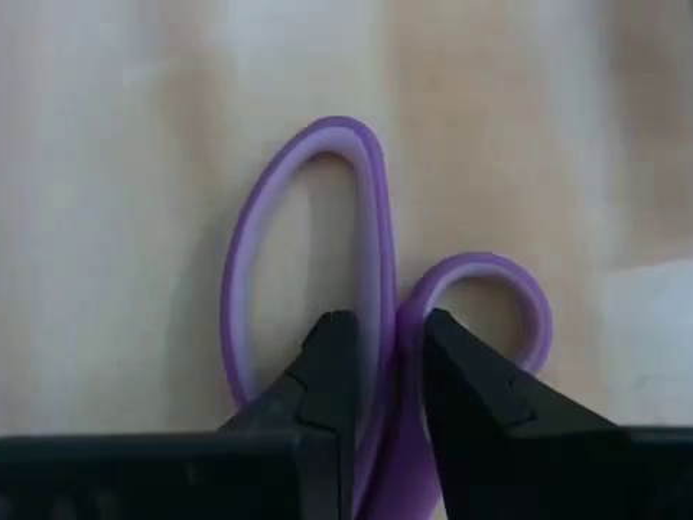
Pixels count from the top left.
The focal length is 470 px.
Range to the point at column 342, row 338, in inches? 3 inches
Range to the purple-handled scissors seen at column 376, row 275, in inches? 3 inches
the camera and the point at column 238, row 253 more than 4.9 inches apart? nope
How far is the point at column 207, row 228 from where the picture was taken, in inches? 3 inches
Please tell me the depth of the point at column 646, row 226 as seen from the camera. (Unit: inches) 4 inches
